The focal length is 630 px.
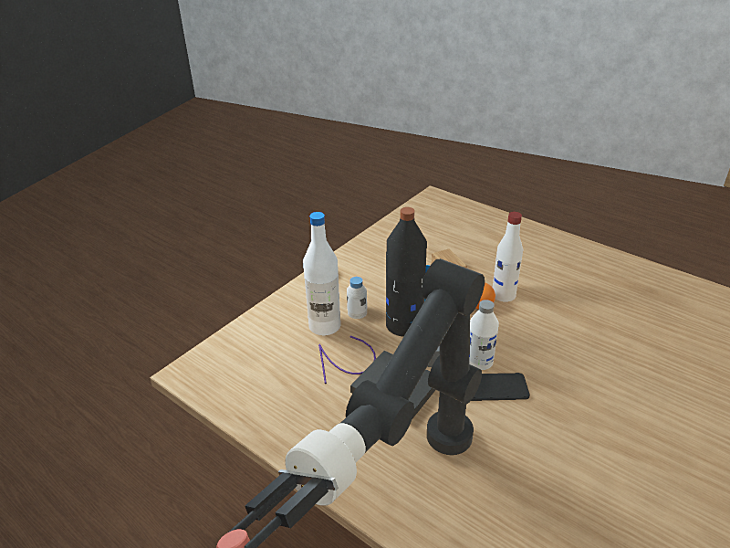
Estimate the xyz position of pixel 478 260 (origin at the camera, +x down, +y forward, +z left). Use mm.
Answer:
(-36, 1692, -307)

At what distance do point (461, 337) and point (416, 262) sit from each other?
355 millimetres

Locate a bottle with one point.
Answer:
(483, 336)

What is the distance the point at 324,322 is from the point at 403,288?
0.207m

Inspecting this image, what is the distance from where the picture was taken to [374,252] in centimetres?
173.3

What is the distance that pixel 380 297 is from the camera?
5.153 feet

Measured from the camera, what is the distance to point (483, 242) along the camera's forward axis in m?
1.764

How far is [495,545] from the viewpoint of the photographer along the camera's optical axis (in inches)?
40.62

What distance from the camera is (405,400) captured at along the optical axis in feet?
2.846

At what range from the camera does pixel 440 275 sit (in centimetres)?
93.6

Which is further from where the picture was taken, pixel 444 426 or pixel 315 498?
pixel 444 426

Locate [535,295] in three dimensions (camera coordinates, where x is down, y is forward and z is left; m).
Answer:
(0.054, 1.566, -0.426)

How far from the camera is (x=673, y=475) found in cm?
113.6

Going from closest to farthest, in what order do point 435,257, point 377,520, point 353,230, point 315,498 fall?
point 315,498 → point 377,520 → point 435,257 → point 353,230

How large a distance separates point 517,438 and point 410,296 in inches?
14.75

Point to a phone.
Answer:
(502,387)

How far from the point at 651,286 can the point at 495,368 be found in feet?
1.733

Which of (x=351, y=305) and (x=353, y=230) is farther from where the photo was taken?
(x=353, y=230)

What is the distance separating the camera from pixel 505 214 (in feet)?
6.193
